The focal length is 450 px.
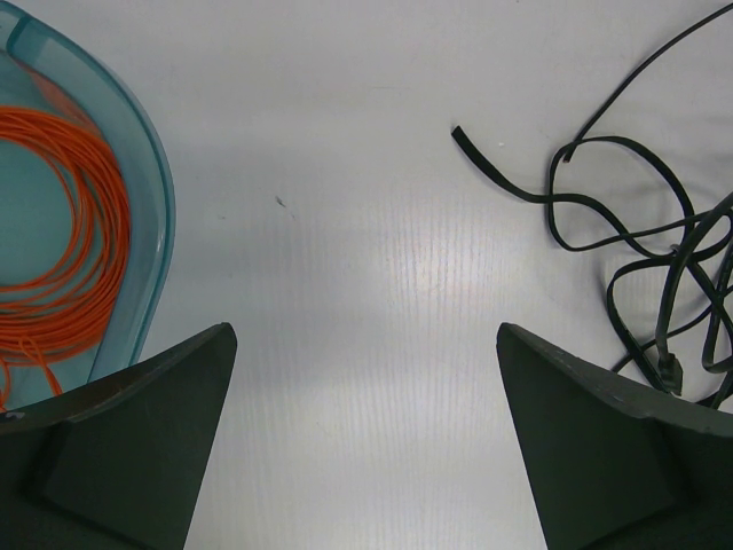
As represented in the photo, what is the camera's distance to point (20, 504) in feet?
0.200

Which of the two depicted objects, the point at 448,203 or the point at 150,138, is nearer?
the point at 150,138

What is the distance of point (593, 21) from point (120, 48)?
0.271 metres

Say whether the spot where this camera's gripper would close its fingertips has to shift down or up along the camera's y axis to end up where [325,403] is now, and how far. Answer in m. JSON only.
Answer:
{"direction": "down", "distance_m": 0.056}

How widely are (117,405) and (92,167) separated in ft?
0.650

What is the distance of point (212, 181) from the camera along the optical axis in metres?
0.251

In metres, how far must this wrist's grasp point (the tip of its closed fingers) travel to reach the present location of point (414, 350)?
0.130

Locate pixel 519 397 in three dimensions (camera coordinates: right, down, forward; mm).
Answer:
(43, 33, 130)

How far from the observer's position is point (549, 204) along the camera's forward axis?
0.273 m

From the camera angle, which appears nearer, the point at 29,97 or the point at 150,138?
the point at 150,138

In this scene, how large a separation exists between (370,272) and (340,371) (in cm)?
6.3

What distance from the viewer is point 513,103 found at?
0.266m

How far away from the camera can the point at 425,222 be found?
267mm

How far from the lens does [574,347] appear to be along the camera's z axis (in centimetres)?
28.6

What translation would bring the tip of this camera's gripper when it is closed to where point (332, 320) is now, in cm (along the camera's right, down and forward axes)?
(-2.0, 0.5, 11.7)

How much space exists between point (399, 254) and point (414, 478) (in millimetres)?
141

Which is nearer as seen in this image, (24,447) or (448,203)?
(24,447)

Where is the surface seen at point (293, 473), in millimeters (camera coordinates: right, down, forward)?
(-46, 117, 274)

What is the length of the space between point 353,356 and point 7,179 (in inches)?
8.25

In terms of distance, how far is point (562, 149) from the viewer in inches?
10.64

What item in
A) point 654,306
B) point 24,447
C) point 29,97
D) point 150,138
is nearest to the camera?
point 24,447

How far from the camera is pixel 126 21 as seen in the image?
23.7 centimetres

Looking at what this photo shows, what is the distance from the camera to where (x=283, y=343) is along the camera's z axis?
26.5 centimetres

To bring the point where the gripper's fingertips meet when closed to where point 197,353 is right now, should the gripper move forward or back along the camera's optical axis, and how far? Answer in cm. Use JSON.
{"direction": "back", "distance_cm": 3.1}

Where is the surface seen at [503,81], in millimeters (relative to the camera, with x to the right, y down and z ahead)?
(79, -118, 264)

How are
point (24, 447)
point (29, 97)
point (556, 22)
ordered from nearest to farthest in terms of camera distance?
point (24, 447), point (29, 97), point (556, 22)
